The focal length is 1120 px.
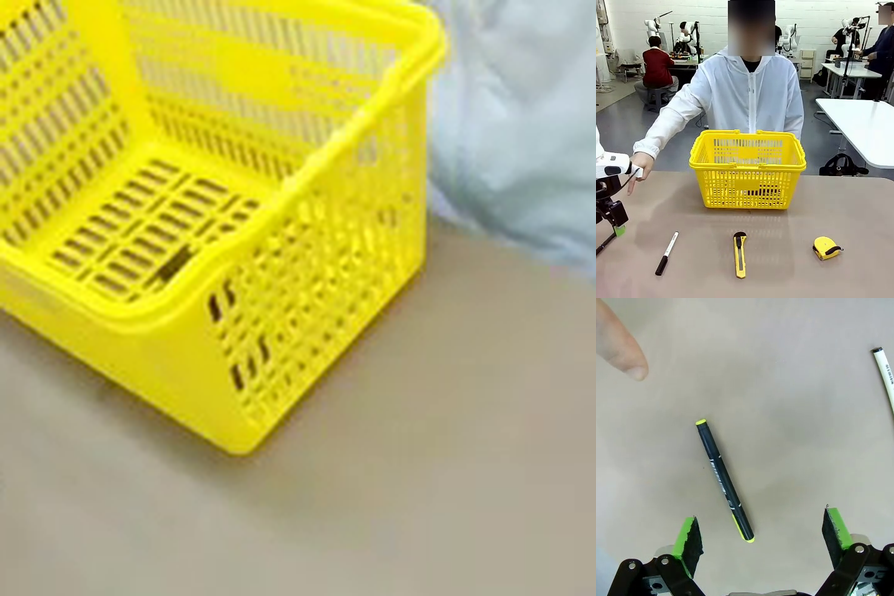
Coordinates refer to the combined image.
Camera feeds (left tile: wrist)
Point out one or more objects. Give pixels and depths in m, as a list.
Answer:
- yellow basket [295, 310]: 0.626 m

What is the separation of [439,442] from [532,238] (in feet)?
0.767

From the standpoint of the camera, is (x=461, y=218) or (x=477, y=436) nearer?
(x=477, y=436)

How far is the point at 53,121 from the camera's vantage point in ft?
2.717

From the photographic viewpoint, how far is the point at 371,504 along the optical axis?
642 millimetres

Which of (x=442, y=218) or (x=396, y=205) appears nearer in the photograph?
(x=396, y=205)

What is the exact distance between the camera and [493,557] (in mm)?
602

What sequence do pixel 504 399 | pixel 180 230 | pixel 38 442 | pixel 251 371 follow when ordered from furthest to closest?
pixel 180 230 → pixel 38 442 → pixel 504 399 → pixel 251 371

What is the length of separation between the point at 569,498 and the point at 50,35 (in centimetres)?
49.1

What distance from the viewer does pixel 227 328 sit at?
57.7 cm

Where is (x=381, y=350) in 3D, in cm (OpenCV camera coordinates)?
(5.3, 3.3, 71.5)

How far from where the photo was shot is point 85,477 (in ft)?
2.315

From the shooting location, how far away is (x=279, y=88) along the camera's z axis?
0.745 m

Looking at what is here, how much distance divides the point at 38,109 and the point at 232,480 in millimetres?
325

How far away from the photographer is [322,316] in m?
0.657

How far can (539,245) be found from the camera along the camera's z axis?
0.830m

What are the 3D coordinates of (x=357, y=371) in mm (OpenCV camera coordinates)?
(37, 46, 707)

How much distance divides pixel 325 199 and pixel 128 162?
327 millimetres
